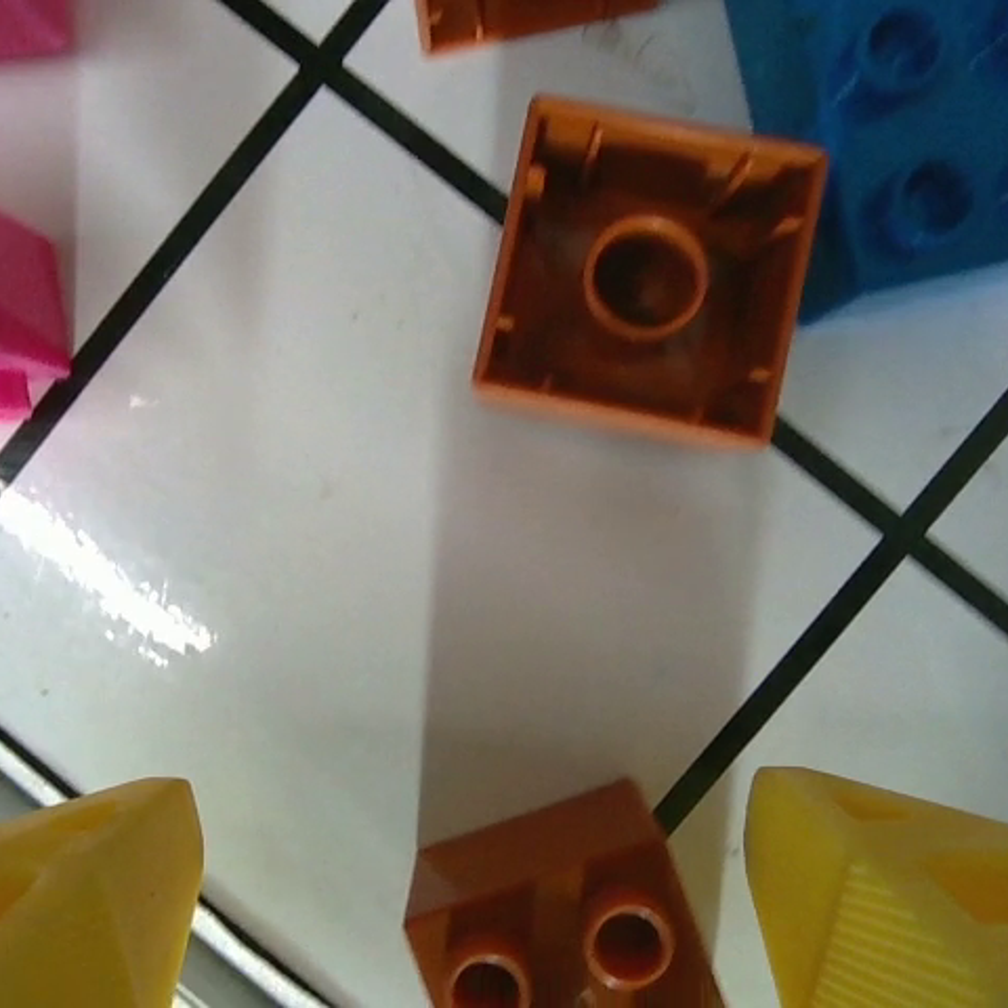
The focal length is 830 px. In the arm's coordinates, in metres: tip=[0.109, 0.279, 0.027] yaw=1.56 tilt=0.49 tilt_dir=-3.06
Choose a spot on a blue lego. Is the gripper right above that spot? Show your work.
Blue lego: pixel (967, 124)
Where the gripper would land: (474, 772)
Offset right in the picture ≈ 0.055 m
Offset up in the picture ≈ 0.076 m
Picture right, in the arm's axes = (cos(yaw), sin(yaw)) = (cos(1.56), sin(1.56)) = (0.011, 1.000)
Picture up, in the arm's axes = (-sin(yaw), cos(yaw)) = (-1.000, 0.011)
Move = offset right * picture right + offset up * picture up = 0.055 * (0.011, 1.000) + 0.076 * (-1.000, 0.011) = (-0.075, 0.056) m
Goal = tip + move = (0.109, 0.279) + (-0.075, 0.056) = (0.034, 0.335) m
Distance to move = sqrt((-0.075)^2 + 0.056^2) = 0.094 m
Lined up (within 0.02 m)? 0.094 >= 0.02, so no
